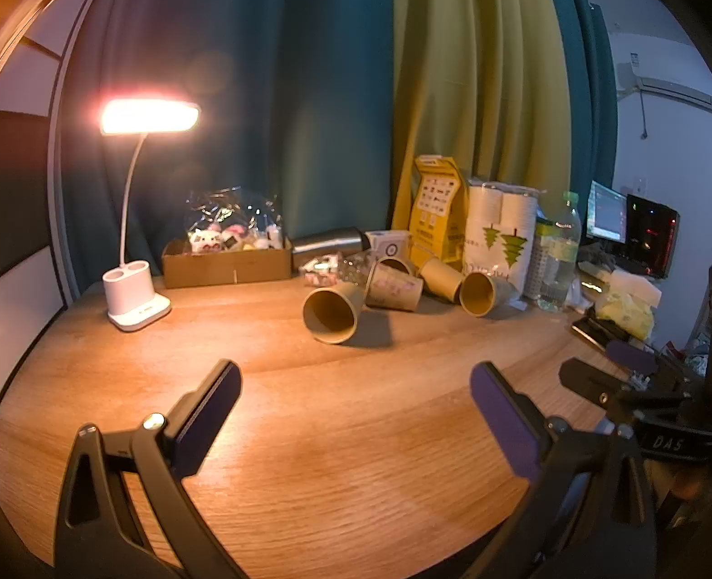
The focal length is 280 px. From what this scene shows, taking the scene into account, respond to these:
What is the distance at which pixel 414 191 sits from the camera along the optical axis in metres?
0.635

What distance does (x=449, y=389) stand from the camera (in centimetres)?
28.3

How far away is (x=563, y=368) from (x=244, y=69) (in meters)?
0.684

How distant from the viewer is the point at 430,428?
23.2cm

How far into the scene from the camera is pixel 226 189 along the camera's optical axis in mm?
505

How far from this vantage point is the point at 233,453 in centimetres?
18.6

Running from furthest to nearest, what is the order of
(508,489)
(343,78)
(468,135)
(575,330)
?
(468,135), (343,78), (575,330), (508,489)

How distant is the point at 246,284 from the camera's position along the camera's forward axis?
50.3 cm

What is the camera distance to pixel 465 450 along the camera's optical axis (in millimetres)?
206

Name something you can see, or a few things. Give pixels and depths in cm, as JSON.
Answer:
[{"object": "printed cup", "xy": [393, 288], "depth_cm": 42.6}, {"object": "lit white desk lamp", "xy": [137, 302], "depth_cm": 33.4}, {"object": "yellow bag", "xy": [436, 207], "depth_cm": 56.4}, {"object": "steel flask", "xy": [329, 245], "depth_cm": 56.8}, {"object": "cardboard box", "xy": [225, 266], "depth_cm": 47.6}, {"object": "wooden table", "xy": [357, 447], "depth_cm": 21.0}]

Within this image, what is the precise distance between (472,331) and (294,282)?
0.336m

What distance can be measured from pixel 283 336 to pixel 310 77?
1.628 ft

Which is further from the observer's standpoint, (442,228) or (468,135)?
(468,135)

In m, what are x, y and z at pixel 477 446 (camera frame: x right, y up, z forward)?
(0.112, -0.144, 0.209)

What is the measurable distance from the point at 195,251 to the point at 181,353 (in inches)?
8.75

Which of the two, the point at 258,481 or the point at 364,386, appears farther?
the point at 364,386

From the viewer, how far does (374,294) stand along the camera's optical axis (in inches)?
16.94

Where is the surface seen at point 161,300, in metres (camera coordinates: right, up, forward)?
(-0.321, -0.018, 0.377)
